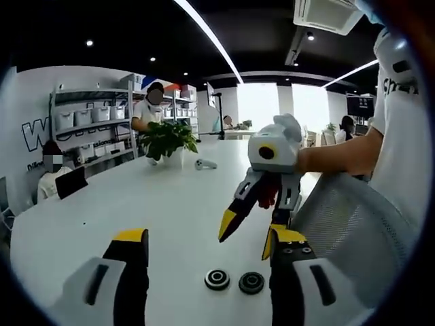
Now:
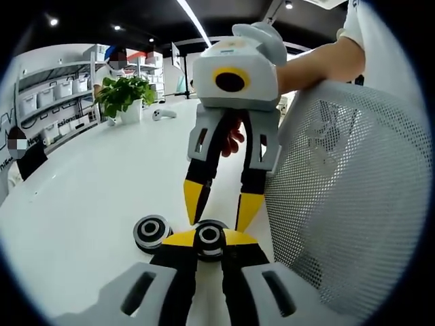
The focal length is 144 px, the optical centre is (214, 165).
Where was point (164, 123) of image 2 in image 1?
[206, 173]
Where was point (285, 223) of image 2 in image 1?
hidden
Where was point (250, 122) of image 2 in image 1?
moved
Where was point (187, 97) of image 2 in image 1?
[222, 137]
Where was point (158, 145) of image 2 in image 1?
[207, 203]
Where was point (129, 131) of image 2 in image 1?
[175, 178]
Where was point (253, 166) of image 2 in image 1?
moved
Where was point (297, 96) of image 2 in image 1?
[320, 179]
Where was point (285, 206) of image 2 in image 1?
hidden
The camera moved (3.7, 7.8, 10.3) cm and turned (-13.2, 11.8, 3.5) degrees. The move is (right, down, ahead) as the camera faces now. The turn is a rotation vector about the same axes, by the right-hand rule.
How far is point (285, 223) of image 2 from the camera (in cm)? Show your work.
Same point in image 1: hidden, so can't triangulate
Depth ≈ 14.7 cm
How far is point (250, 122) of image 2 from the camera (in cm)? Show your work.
Same point in image 1: it moved, so can't triangulate
Depth ≈ 13.2 cm
